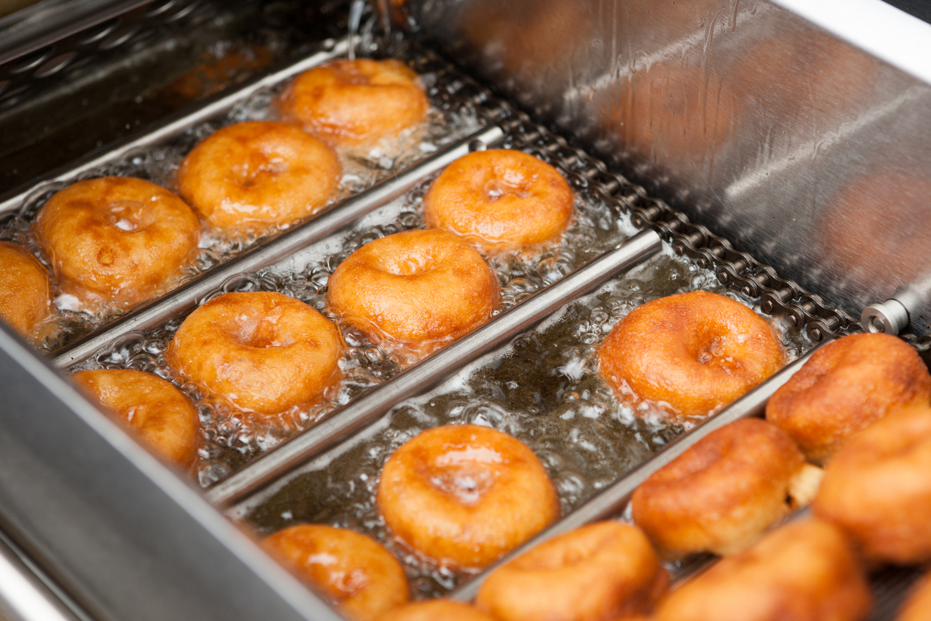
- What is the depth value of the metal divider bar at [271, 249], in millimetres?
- approx. 742 millimetres
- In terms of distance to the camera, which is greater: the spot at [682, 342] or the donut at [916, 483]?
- the spot at [682, 342]
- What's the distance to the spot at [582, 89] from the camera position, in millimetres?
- approx. 797 millimetres
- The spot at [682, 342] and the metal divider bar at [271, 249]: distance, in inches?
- approx. 8.8 inches
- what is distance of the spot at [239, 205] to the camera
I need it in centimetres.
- approx. 76.0 centimetres
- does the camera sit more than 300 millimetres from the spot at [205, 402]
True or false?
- true
